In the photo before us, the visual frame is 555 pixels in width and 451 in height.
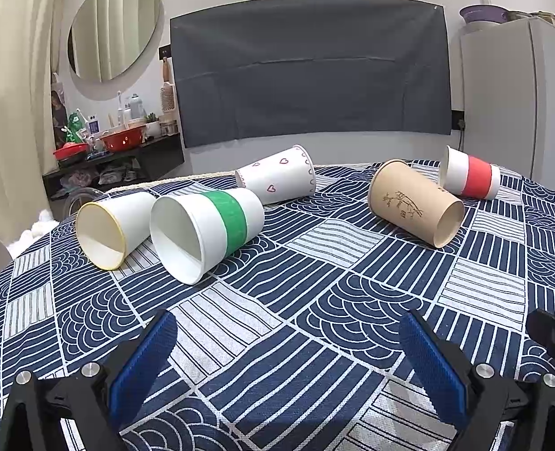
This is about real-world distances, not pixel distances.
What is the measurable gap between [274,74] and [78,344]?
104.9 centimetres

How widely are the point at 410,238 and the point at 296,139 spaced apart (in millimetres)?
876

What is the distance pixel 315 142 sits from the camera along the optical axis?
105.1cm

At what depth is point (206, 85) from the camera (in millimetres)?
993

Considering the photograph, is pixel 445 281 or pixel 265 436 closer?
pixel 265 436

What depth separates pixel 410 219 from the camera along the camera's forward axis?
233 millimetres

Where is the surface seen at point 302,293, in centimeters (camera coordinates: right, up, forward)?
(1.8, -4.9, 19.5)

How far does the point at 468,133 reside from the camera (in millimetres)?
917

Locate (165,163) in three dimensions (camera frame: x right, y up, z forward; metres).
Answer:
(-0.434, 0.242, 0.989)

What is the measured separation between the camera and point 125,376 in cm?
6.5

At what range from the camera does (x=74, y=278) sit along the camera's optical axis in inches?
9.05

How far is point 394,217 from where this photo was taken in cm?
25.3

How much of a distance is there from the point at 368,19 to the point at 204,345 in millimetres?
1167

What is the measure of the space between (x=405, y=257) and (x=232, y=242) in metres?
0.149

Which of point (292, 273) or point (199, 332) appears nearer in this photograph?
point (199, 332)

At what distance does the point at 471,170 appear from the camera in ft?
1.003

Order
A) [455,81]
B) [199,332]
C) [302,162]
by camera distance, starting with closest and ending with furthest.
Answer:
[199,332]
[302,162]
[455,81]

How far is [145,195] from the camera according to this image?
0.973 feet

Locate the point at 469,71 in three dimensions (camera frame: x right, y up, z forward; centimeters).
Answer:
(78.3, 65.0, 79.8)

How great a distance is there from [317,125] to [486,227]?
864 mm

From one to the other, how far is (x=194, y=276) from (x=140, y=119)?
1.093 metres

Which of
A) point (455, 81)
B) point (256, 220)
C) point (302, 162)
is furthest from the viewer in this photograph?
point (455, 81)

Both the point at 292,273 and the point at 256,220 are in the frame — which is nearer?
the point at 292,273
